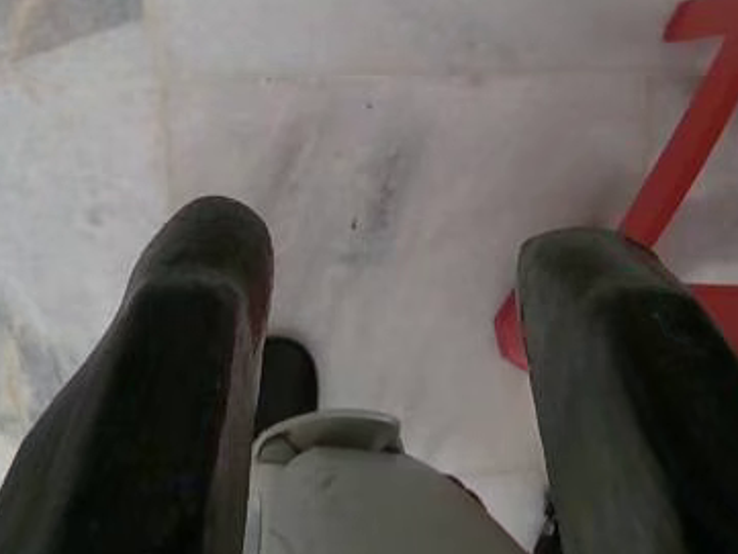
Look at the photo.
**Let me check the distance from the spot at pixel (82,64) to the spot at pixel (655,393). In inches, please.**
~24.3 in

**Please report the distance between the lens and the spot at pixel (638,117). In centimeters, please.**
~67.2 cm

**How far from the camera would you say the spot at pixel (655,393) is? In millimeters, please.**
~68 mm

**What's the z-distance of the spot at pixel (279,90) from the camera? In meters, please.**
~0.632 m

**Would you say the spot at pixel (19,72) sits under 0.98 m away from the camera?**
yes

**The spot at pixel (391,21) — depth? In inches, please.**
~25.3 in

